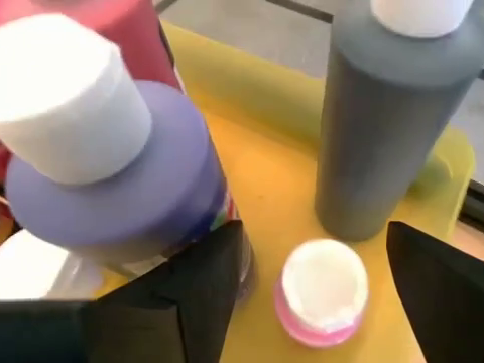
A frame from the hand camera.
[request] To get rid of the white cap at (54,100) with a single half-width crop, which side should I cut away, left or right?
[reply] left
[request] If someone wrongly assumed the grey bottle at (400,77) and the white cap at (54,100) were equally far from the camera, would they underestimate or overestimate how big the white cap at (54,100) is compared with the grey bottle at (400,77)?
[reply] overestimate
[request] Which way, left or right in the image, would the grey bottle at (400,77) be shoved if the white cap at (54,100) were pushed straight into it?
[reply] right
